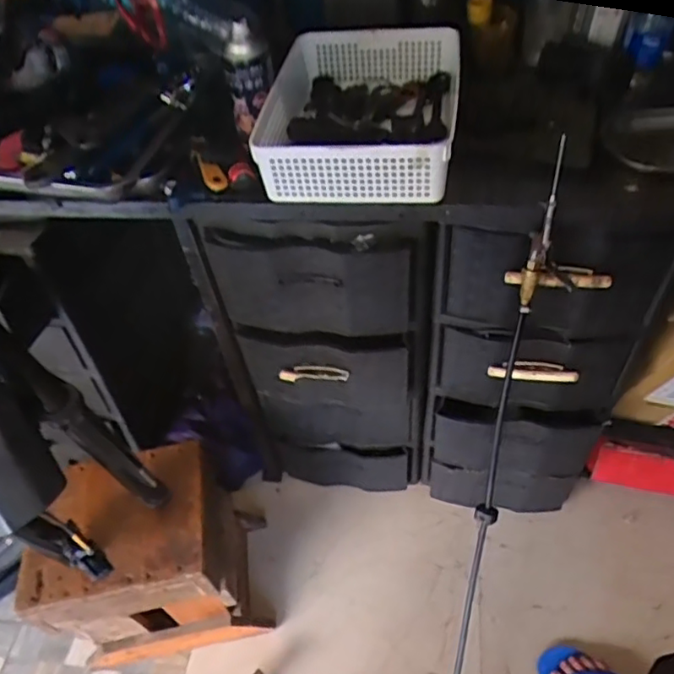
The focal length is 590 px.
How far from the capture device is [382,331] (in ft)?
3.134

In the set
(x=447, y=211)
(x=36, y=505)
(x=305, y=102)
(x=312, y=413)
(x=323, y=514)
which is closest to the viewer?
(x=36, y=505)

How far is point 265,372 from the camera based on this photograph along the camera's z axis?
3.464 feet

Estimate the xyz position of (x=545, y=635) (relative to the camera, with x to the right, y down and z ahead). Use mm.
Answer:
(435, 623, 1233)

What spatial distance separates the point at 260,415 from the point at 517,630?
2.296ft

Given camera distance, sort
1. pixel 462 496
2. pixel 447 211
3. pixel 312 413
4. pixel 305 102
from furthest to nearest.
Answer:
pixel 462 496, pixel 312 413, pixel 305 102, pixel 447 211

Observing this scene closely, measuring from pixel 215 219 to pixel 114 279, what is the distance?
589mm

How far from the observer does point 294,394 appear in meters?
1.101

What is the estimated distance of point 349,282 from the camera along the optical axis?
2.847 feet

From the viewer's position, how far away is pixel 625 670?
1175 mm

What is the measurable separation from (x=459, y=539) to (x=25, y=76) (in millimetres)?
1254

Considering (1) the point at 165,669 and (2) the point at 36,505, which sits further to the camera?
(1) the point at 165,669

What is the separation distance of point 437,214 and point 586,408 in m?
0.531

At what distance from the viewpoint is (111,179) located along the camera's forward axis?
742 millimetres

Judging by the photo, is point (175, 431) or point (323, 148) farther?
point (175, 431)

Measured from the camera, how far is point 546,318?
88.6cm

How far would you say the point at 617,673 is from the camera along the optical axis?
1.133 meters

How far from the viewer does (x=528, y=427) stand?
1.077m

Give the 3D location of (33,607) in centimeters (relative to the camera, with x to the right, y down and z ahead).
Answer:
(-48.8, 43.5, 94.9)

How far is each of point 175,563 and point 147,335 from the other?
1.997 ft

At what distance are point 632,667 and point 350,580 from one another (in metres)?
0.591

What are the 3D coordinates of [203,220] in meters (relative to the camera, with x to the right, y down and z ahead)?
(-0.188, -0.164, 0.831)

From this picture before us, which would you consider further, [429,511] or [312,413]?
[429,511]
